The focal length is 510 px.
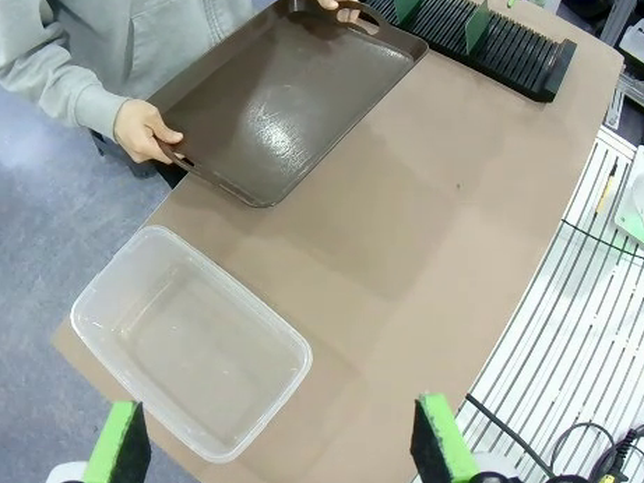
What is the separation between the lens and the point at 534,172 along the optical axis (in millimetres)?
859

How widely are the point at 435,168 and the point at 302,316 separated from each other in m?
0.346

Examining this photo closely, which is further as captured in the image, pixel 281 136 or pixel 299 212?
pixel 299 212

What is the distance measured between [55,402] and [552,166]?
1.648 metres

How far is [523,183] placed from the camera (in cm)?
85.0

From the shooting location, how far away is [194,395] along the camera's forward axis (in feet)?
2.361

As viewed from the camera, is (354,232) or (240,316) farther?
(354,232)

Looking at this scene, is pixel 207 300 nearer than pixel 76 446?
Yes

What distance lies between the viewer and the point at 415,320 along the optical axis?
0.760 metres

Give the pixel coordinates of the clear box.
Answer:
(192,341)

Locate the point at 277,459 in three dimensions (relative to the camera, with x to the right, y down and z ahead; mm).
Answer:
(-61, 315, 681)

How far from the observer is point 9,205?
1.847m

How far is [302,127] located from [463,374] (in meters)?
0.433

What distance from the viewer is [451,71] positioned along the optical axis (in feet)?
3.111

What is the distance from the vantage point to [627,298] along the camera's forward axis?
35.33 inches

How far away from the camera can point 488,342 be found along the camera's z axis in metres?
0.744

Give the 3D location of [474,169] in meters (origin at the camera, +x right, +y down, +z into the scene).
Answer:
(0.270, -0.127, 0.862)

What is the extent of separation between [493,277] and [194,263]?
467 mm
